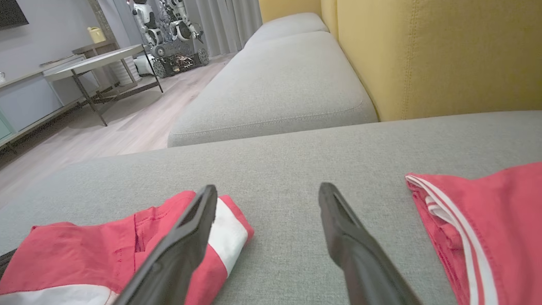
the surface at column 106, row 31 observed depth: 297.2 centimeters
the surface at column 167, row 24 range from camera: 322.7 centimeters
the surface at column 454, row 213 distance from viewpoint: 21.1 centimeters
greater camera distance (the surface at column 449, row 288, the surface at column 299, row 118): the surface at column 299, row 118
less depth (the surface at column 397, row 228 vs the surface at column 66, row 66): the surface at column 397, row 228
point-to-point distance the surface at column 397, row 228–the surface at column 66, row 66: 270.7 centimeters
